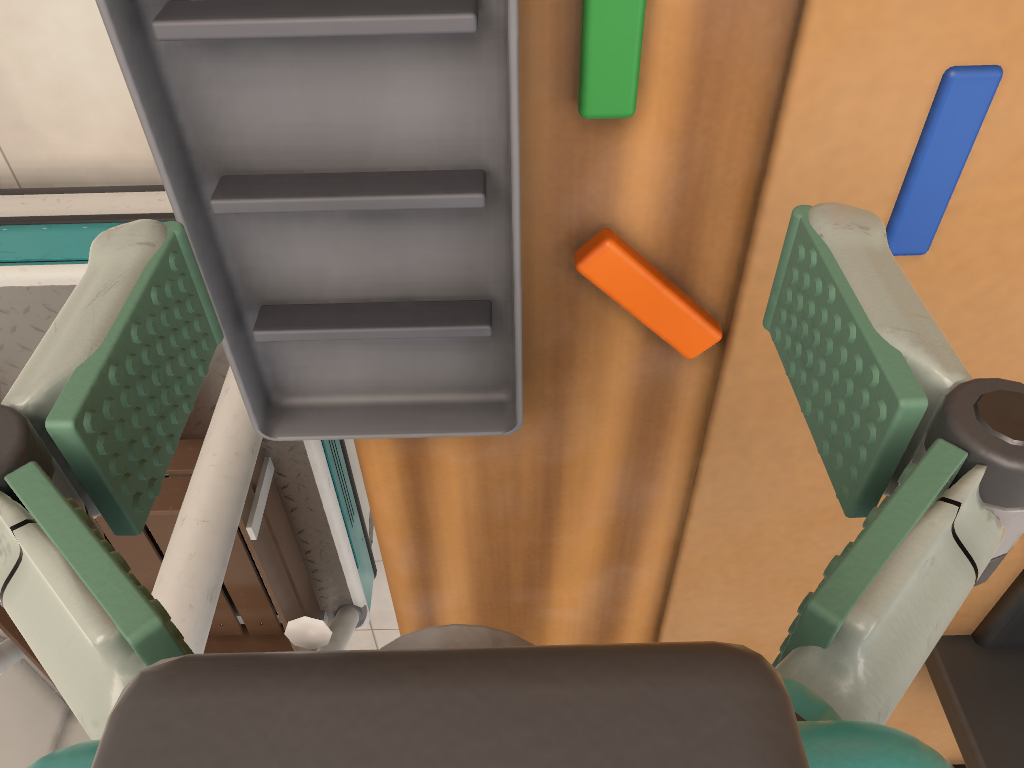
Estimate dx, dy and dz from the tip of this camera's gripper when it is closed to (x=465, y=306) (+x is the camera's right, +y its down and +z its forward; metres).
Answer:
(-0.009, -0.002, 0.082)

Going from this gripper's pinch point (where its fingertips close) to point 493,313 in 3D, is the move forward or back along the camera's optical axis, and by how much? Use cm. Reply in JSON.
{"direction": "forward", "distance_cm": 9.0}

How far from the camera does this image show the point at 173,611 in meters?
0.668

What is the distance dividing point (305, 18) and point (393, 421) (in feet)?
0.393

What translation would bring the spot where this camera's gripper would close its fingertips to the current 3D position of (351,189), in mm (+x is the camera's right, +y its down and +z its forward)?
(-34, -26, 50)

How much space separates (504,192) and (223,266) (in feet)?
0.251

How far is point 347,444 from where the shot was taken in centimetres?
129.1

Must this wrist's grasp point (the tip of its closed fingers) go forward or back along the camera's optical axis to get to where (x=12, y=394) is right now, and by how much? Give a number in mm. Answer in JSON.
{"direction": "back", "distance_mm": 36}

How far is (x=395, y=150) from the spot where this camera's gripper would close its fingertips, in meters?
0.069

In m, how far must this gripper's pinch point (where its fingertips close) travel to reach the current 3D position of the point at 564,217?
0.077

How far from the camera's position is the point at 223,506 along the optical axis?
29.70 inches

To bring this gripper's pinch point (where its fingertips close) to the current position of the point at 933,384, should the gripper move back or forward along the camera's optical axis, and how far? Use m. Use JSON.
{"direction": "back", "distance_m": 0.036}

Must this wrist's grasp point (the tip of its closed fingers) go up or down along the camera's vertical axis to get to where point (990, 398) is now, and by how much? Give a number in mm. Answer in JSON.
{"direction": "down", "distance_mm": 21}

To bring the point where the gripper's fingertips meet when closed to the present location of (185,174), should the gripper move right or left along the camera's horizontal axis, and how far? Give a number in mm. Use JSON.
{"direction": "left", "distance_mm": 73}

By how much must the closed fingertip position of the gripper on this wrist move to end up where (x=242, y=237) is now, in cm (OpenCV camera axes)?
(-6.6, -1.9, 7.0)

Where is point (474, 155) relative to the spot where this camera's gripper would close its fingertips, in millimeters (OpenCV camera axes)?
(-5, -35, 55)

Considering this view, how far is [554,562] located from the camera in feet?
1.052

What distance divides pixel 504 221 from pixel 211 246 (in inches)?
2.93

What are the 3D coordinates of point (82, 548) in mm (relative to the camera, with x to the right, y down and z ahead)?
(-45, 17, 83)

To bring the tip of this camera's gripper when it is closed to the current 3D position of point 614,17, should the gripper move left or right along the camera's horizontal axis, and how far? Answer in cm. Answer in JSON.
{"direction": "right", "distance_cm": 2.5}
